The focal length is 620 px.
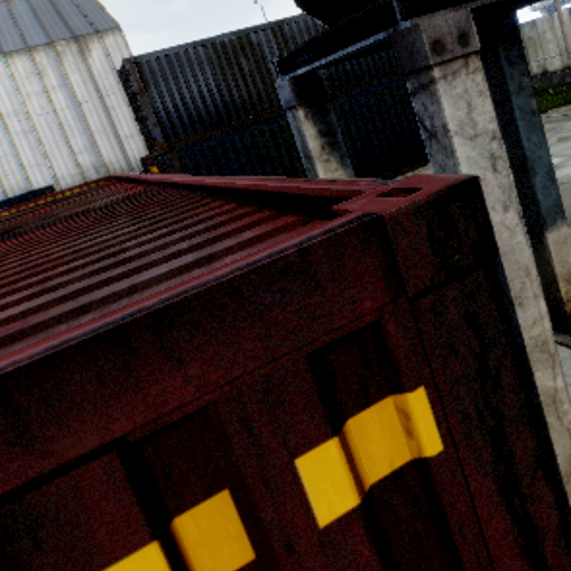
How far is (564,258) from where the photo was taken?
6144 mm

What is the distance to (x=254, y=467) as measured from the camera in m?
1.24

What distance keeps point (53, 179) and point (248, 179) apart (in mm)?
41008

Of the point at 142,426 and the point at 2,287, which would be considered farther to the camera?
the point at 2,287

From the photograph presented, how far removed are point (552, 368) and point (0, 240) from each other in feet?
15.4

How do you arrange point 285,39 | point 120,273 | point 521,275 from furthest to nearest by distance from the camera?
point 285,39 > point 521,275 > point 120,273

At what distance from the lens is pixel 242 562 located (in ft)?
4.26

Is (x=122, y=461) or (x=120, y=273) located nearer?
(x=122, y=461)

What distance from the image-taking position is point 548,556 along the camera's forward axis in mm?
1507

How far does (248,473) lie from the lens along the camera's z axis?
1.24 m

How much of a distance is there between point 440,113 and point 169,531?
254 centimetres

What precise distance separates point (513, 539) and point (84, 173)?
42.6 meters

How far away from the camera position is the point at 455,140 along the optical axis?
3.13 m

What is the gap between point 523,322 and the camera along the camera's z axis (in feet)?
11.3

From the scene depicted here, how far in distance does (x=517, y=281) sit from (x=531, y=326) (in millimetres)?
290

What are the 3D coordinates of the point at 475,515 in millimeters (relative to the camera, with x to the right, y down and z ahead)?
(440, 521, 1435)

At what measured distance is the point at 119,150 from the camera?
137 feet

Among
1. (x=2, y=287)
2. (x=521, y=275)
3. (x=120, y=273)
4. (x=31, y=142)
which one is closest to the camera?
(x=120, y=273)

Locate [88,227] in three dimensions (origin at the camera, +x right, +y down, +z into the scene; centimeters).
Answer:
(-131, -42, 449)

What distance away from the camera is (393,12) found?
325cm

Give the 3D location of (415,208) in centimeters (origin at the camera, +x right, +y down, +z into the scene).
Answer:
(27, -16, 124)

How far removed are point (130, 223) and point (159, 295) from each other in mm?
2617

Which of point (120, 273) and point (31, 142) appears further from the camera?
point (31, 142)
